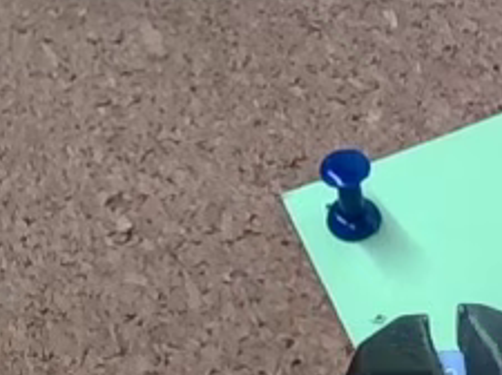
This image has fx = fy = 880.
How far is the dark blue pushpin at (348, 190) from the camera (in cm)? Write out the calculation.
Physical size ≈ 1.3 cm
Opposite edges: (342, 149), (357, 240)
Apparent size = √((357 - 342)² + (240 - 149)²) = 92 px
Distance from the camera = focal length × physical size / apparent size = 880 × 1.3 / 92 = 12.4 cm
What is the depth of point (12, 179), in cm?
13.3
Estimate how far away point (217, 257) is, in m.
0.124
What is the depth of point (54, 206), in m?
0.130
